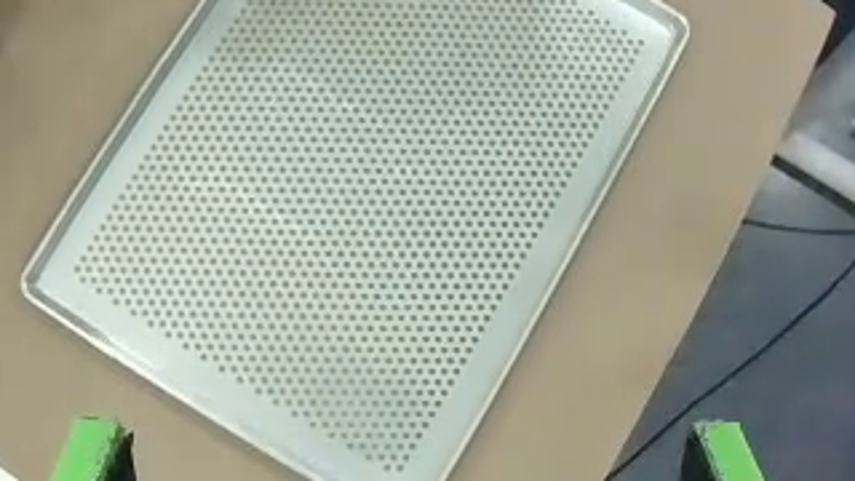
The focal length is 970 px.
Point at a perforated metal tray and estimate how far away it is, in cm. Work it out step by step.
Pixel: (329, 217)
Opposite edges: (165, 52), (555, 281)
Size in the image = √((555 - 165)² + (281 - 52)²) = 452 px
Physical size ≈ 30.8 cm
Distance from the camera = focal length · physical size / size in the image = 970 · 30.8 / 452 = 66.1 cm
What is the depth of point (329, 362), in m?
0.624
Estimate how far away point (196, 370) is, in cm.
61.7
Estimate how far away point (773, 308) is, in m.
1.559
